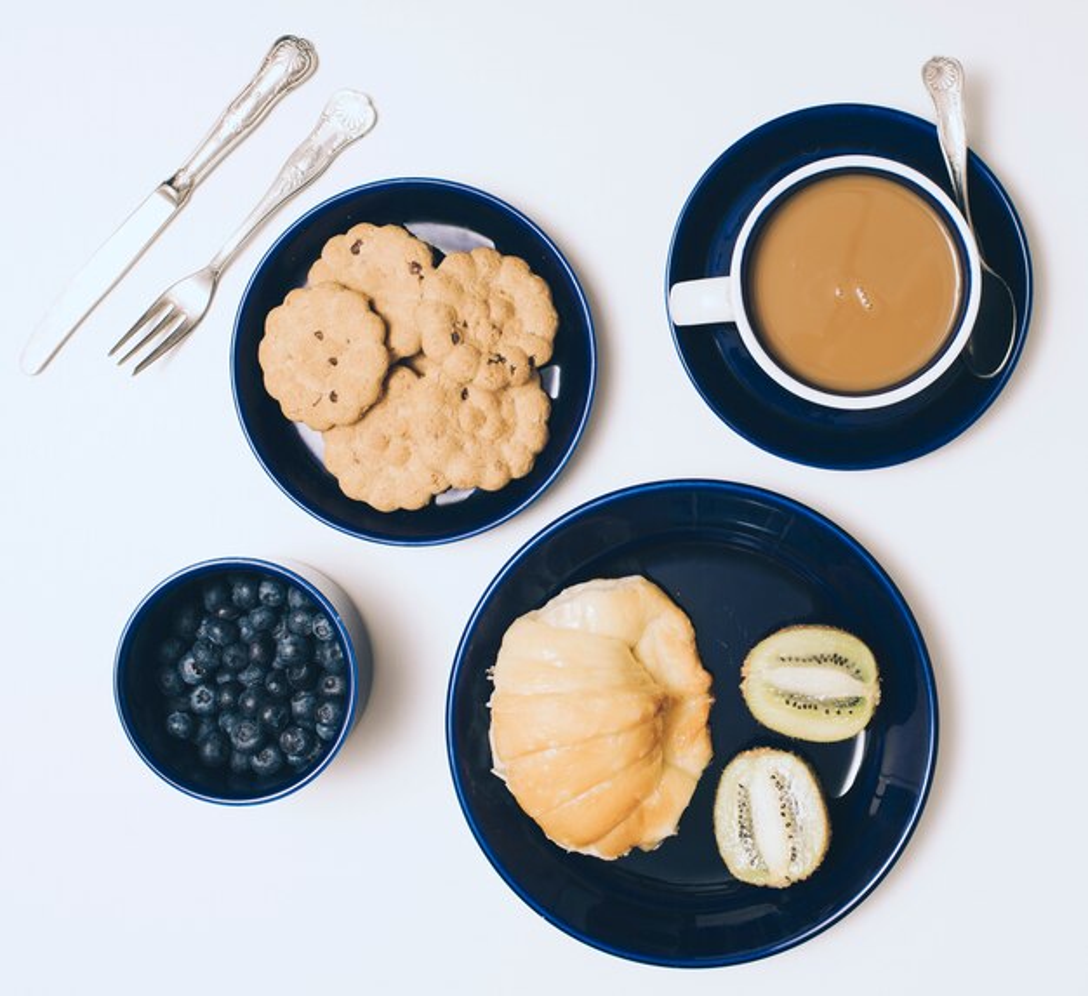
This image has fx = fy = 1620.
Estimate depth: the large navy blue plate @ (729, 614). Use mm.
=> approx. 701 mm
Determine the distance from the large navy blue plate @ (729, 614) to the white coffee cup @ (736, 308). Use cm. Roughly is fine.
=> approx. 14 cm
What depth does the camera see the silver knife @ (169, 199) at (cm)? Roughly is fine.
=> approx. 71 cm
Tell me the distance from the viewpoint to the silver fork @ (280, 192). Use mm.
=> approx. 707 mm
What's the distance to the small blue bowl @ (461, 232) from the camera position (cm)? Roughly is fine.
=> approx. 70 cm
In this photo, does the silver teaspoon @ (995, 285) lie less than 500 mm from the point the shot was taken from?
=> no
